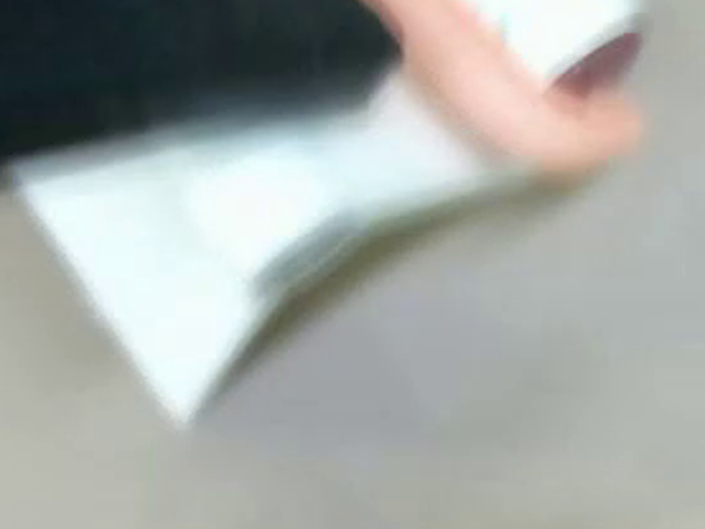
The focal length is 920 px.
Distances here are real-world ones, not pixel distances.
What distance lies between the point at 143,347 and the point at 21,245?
0.051 meters

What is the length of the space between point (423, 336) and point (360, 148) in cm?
8.6

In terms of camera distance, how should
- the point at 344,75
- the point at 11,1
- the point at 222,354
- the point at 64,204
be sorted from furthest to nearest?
1. the point at 64,204
2. the point at 222,354
3. the point at 344,75
4. the point at 11,1

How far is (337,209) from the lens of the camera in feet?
0.487

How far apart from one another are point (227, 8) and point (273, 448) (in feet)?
0.445

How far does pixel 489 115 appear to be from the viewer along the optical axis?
173 mm

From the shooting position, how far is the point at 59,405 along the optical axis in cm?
24.1

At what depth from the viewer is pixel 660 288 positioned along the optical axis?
0.749 feet

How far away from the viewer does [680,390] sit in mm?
224

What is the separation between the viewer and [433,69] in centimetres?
17.4

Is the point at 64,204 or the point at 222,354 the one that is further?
the point at 64,204

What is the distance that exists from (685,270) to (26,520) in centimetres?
19.1

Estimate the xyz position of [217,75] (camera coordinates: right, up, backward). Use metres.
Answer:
(-0.018, 0.025, -0.120)

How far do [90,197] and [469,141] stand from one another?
9.7 cm

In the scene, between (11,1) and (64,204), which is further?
(64,204)

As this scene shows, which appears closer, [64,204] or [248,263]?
[248,263]

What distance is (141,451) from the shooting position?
0.237 meters

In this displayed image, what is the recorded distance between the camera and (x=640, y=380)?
0.225m

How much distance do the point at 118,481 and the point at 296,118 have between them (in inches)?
5.13

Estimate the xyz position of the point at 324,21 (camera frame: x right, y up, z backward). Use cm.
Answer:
(-0.5, 3.8, -13.9)

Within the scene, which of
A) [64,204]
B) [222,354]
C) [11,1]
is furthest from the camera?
[64,204]

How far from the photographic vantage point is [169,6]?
0.120 meters

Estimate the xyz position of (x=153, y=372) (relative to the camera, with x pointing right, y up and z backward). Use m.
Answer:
(-0.052, -0.028, -0.235)
